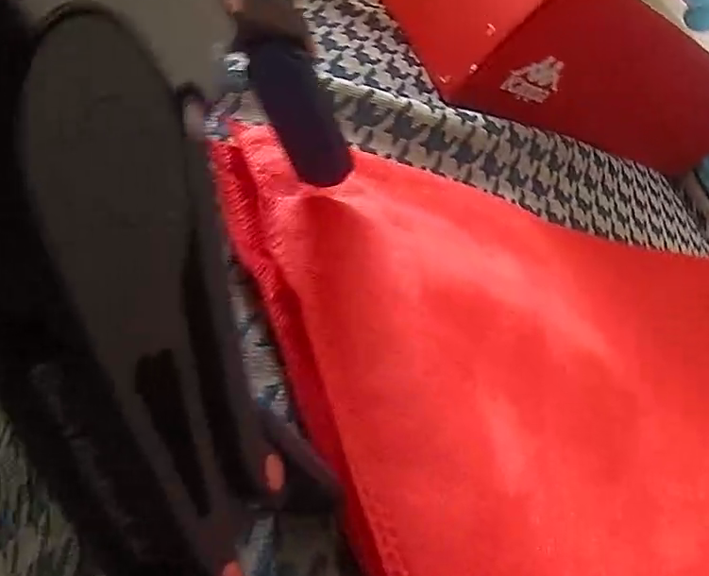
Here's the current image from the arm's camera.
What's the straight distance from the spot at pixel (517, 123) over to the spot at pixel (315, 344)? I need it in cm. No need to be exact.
About 30 centimeters

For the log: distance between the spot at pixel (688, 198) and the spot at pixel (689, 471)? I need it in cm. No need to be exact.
About 40 centimeters

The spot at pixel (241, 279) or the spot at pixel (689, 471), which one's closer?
The spot at pixel (241, 279)

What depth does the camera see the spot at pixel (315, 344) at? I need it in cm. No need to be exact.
About 19 centimeters

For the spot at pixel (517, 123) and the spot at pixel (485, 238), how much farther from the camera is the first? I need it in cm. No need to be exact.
About 16 centimeters

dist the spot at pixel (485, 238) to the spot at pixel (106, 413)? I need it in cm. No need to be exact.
About 22 centimeters

